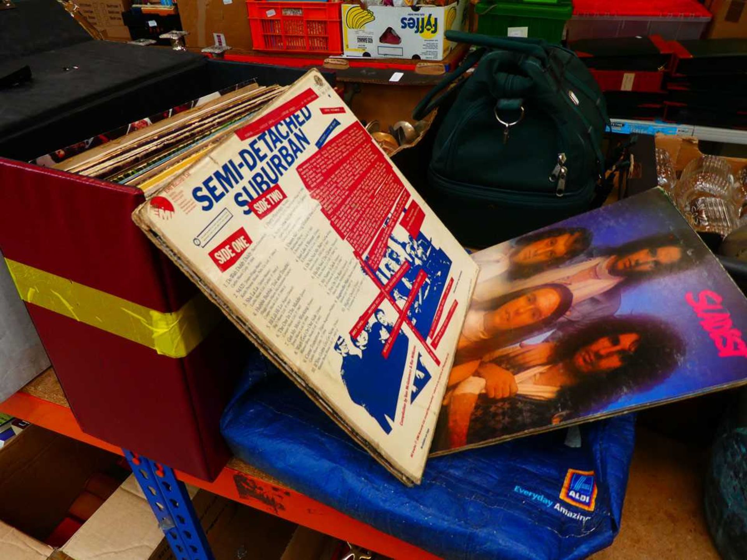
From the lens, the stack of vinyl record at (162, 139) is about 0.738 m away.
